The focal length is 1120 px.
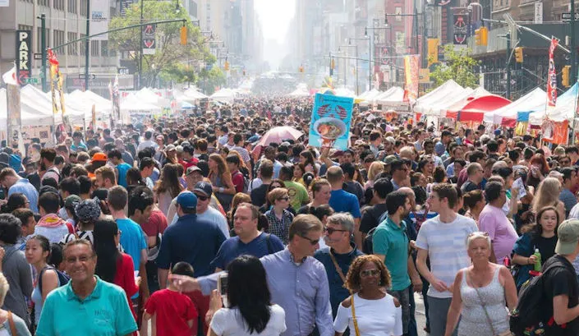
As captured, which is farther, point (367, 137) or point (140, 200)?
point (367, 137)

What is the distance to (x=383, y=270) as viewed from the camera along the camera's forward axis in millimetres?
6539

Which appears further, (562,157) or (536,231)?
(562,157)

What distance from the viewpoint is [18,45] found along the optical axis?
44.6m

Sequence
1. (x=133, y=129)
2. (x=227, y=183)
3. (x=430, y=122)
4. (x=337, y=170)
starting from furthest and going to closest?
(x=430, y=122)
(x=133, y=129)
(x=227, y=183)
(x=337, y=170)

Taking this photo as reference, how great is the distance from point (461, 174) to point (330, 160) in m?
2.48

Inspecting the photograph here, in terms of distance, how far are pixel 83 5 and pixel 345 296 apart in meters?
69.0

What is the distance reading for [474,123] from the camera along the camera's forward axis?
3778 centimetres

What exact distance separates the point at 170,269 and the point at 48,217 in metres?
1.09

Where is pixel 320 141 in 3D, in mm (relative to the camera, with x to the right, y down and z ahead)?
(514, -432, 18422)

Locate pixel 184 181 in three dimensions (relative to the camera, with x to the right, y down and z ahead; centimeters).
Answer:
(-134, 17, 1424)

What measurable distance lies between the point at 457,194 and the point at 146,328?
2.76 metres

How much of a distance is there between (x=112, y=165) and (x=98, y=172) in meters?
3.20

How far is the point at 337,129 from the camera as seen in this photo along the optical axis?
60.0ft

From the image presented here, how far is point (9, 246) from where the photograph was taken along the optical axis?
7.88m

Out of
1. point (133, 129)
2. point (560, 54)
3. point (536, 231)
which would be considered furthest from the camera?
point (560, 54)

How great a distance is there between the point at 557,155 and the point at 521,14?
51339 mm

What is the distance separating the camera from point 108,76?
73.4m

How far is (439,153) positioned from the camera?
2095 centimetres

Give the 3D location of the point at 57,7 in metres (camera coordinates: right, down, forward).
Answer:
(-13.54, -9.36, 65.44)

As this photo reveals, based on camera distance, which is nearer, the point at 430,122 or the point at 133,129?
the point at 133,129

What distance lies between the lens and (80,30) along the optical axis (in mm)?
72438

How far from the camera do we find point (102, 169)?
459 inches
